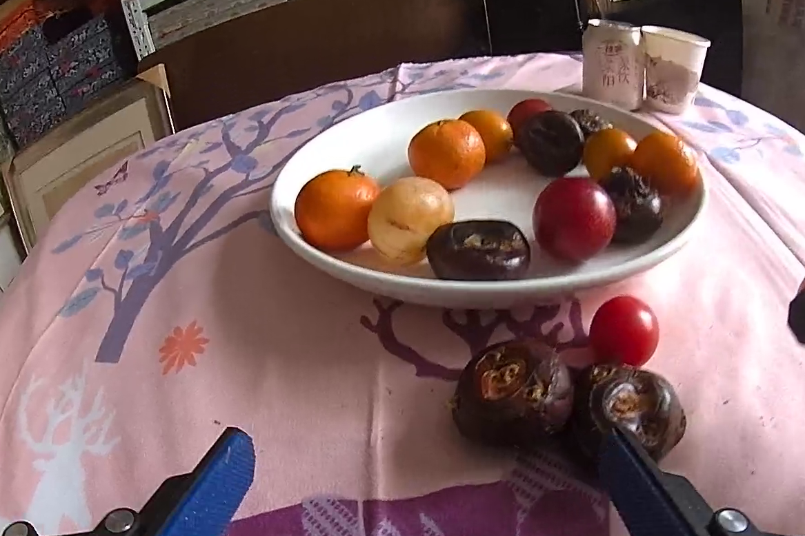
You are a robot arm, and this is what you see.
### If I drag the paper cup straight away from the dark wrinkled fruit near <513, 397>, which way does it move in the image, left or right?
right

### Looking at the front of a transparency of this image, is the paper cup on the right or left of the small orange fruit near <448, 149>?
right

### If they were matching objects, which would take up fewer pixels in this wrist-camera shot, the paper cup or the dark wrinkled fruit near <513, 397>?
the paper cup

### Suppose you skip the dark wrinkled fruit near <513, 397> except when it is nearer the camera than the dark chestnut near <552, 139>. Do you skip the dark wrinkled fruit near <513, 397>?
no

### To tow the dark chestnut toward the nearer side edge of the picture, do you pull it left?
no

